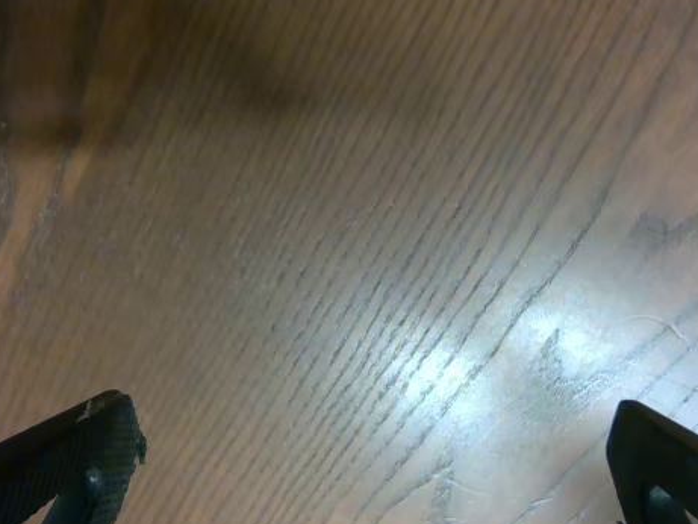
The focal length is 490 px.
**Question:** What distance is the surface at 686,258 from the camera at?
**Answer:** 19.2 cm

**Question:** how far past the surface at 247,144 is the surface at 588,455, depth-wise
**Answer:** 5.2 cm

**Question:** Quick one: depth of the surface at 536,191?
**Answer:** 17.9 cm

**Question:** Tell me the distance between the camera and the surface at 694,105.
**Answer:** 17.4 cm

